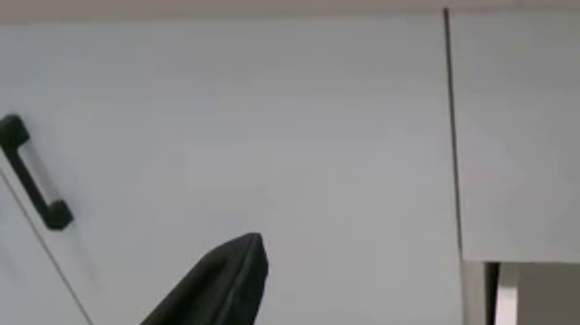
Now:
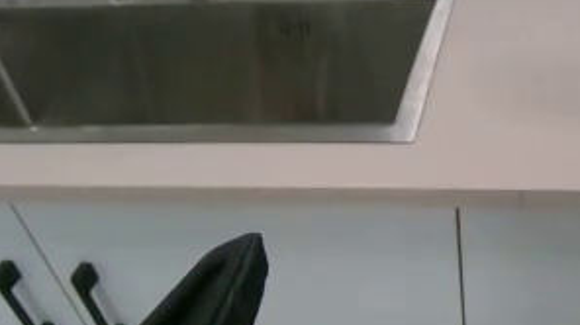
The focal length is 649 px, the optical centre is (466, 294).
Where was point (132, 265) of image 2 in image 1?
[65, 112]
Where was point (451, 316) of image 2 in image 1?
[442, 174]
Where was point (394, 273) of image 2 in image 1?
[373, 113]
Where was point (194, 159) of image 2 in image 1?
out of view
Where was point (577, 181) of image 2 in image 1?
out of view
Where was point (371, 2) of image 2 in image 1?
out of view
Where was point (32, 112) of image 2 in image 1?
out of view
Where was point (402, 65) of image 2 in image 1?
out of view
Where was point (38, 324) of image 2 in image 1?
out of view
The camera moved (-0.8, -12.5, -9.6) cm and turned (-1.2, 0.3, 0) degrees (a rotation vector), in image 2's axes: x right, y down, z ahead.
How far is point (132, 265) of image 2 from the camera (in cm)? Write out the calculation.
Same point in image 1: (65, 112)
Lens distortion: small
Without the rotation = (65, 112) rotated by (1.2, -0.3, 0) degrees = (58, 97)
Parallax in y = 97 - 265 = -168 px
Pixels from centre = 97 - 294 = -197 px
Depth = (focal length * move down - pixels from centre * move ahead) / parallax = (649 * (-12.5) - (-197) * (-9.6)) / (-168) = (-8112.5 - 1891.2) / (-168) = -10003.7 / (-168) = 59.5 cm
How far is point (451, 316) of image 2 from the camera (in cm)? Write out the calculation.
Same point in image 1: (442, 174)
Lens distortion: small
Without the rotation = (442, 174) rotated by (1.2, -0.3, 0) degrees = (438, 160)
Parallax in y = 160 - 316 = -156 px
Pixels from centre = 160 - 294 = -134 px
Depth = (focal length * move down - pixels from centre * move ahead) / parallax = (649 * (-12.5) - (-134) * (-9.6)) / (-156) = (-8112.5 - 1286.4) / (-156) = -9398.9 / (-156) = 60.2 cm
